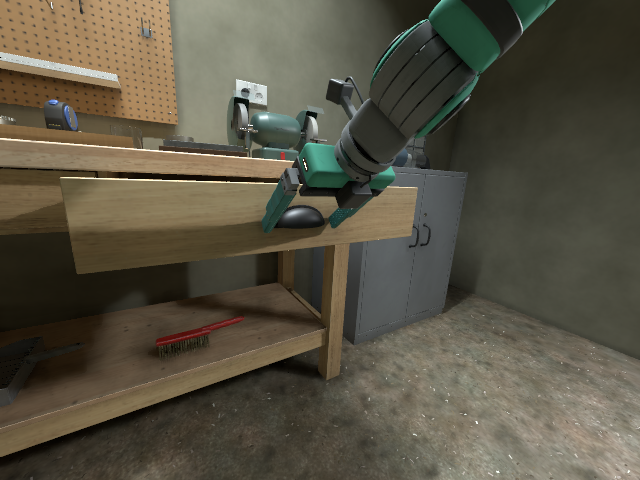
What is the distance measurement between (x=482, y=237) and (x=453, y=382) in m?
1.219

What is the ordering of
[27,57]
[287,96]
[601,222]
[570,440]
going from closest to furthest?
1. [27,57]
2. [570,440]
3. [287,96]
4. [601,222]

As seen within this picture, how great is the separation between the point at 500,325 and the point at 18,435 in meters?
2.084

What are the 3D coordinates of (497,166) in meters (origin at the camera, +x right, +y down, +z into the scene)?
(1.245, -0.515, 1.824)

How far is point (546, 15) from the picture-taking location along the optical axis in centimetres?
153.6

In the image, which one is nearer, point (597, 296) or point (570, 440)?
point (570, 440)

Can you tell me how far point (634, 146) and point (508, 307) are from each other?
3.654 feet

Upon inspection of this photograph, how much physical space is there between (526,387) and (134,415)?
1.553 meters

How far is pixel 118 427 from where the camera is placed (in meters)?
0.863

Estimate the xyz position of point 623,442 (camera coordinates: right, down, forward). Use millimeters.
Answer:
(1048, 699, 898)

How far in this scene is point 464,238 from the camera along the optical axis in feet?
6.779

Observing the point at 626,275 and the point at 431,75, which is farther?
the point at 626,275

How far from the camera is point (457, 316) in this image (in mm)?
1688

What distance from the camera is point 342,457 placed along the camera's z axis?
803 mm

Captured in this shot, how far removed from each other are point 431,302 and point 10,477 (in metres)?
1.806

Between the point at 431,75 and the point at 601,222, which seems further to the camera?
the point at 601,222

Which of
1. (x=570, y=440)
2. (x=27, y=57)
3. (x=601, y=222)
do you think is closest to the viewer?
(x=27, y=57)

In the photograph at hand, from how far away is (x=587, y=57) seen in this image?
1.408 m

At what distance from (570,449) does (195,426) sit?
125.6 cm

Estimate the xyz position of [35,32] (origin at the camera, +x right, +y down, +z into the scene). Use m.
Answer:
(-0.911, -0.664, 0.832)

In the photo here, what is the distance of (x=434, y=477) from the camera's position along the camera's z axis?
763 millimetres

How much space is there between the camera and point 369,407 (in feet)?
3.234

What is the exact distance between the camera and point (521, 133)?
168.9 centimetres
